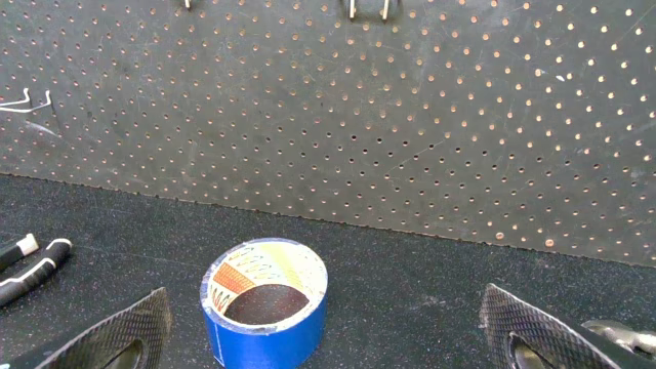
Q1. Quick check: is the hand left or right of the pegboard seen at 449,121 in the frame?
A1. left

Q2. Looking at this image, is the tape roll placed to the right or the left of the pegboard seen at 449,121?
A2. left

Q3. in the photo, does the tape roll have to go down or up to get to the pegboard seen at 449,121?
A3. up

